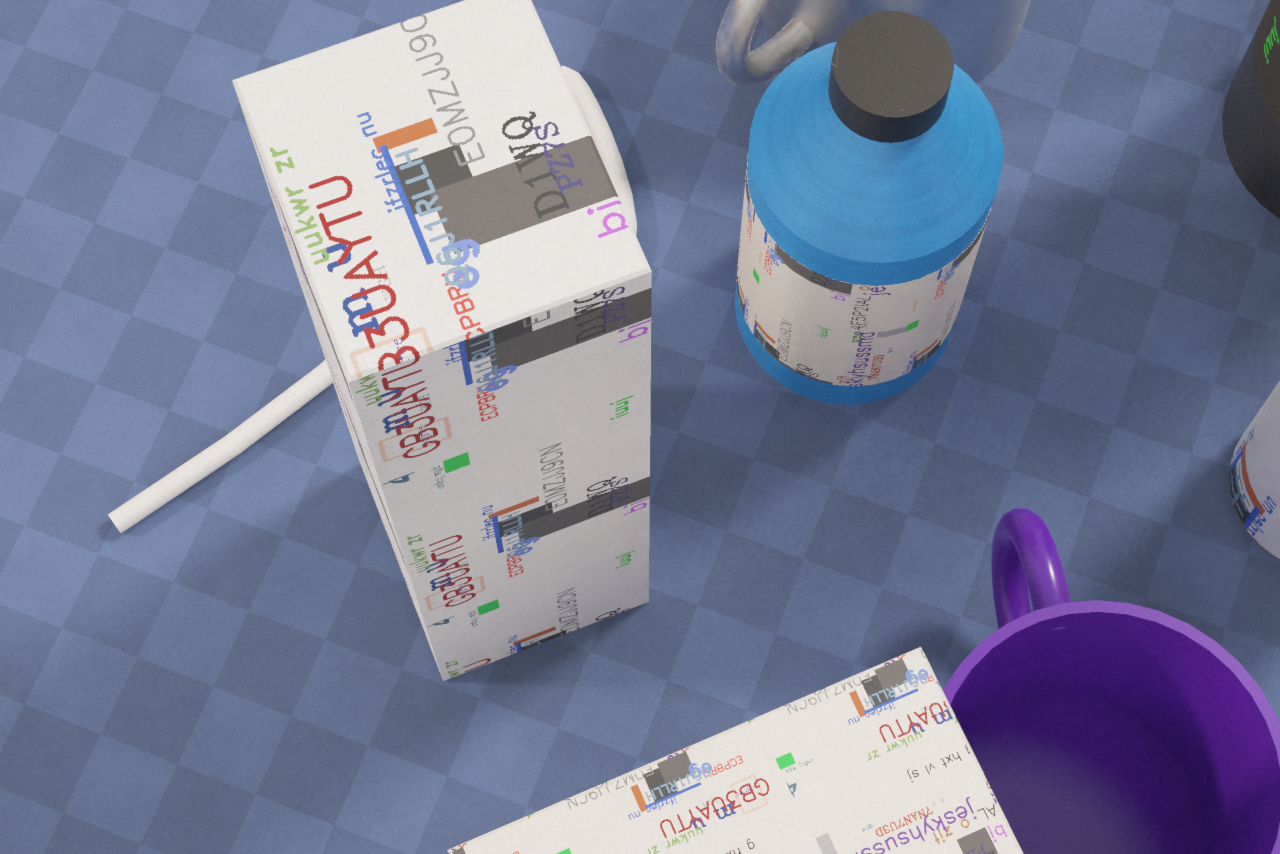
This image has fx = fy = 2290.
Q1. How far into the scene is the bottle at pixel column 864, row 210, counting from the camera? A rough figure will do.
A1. 23 in

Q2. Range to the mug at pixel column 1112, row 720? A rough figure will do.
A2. 25 in

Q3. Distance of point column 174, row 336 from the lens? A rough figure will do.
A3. 27 in

